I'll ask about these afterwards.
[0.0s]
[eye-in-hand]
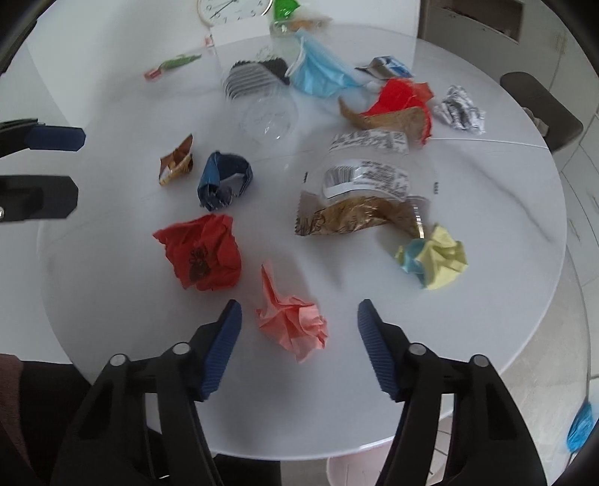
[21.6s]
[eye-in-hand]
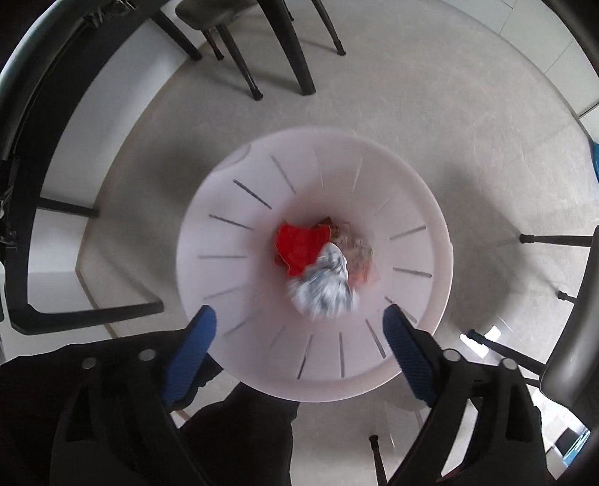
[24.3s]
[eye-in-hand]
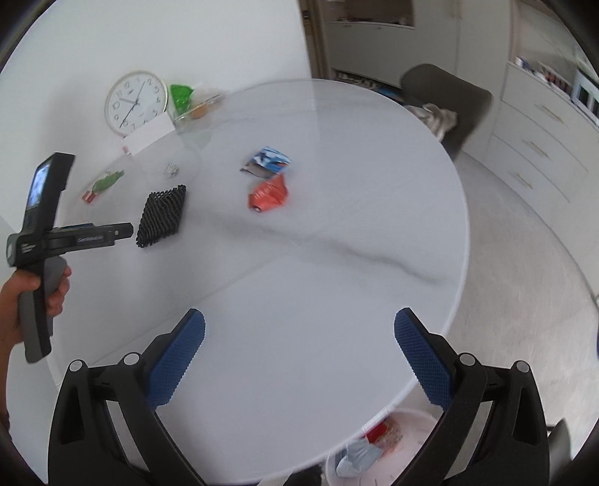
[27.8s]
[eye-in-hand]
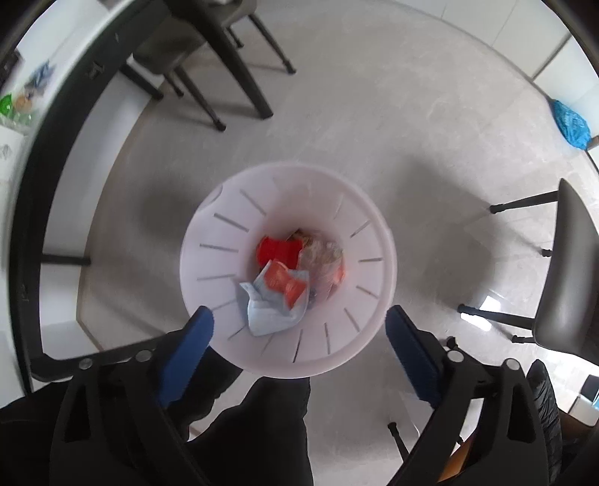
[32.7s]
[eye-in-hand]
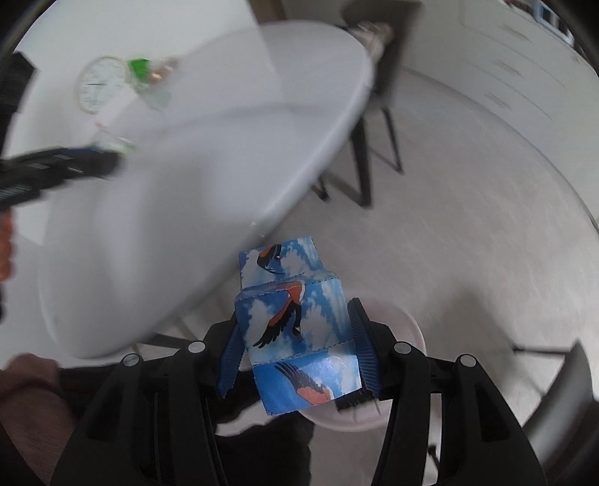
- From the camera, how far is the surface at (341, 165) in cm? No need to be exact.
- Depth: 116 cm.
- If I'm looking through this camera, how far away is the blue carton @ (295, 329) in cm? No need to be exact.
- That's 10 cm.
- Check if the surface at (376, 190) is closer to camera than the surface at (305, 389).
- no
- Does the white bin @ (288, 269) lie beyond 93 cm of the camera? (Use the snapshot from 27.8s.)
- no
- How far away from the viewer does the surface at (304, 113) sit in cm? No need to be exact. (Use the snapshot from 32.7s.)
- Depth: 27 cm.
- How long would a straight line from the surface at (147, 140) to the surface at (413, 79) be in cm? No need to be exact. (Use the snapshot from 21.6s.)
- About 115 cm apart.
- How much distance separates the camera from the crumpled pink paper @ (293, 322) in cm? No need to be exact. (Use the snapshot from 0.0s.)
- It's roughly 12 cm from the lens.
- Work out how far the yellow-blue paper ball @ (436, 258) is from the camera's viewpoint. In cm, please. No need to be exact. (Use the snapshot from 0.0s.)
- It's roughly 13 cm from the lens.
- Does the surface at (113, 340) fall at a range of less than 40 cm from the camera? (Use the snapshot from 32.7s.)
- yes
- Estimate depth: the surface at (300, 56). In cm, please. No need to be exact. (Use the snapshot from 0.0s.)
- 22 cm.
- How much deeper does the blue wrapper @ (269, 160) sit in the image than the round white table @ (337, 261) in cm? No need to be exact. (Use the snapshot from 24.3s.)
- by 10 cm
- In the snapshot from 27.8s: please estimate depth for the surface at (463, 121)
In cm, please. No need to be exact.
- 73 cm or so.
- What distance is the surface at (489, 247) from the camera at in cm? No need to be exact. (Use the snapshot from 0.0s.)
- 15 cm from the camera.
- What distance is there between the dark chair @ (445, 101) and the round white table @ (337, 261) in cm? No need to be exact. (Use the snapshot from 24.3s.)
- Somewhere around 78 cm.
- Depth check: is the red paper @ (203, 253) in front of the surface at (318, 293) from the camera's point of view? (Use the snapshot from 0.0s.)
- yes
